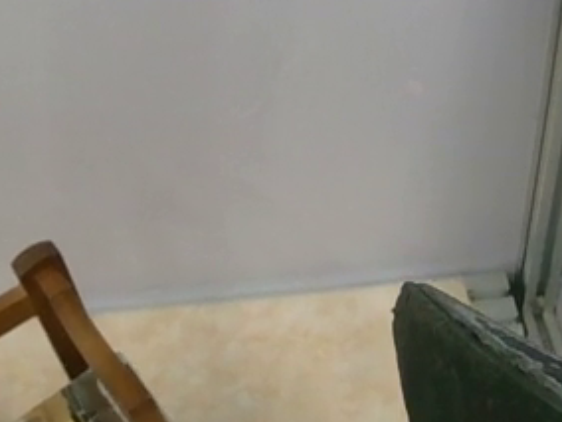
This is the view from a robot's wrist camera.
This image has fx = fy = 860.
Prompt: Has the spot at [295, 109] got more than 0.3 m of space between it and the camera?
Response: Yes.

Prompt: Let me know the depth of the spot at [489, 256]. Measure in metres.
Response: About 0.823 m.

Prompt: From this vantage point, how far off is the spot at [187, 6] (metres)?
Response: About 0.602 m.

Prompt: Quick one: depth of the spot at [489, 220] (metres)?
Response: About 0.787 m.

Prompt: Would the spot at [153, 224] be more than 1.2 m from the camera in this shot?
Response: No.

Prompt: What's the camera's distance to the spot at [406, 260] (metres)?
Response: About 0.819 m.

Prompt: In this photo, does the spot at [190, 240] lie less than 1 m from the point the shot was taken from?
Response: Yes.

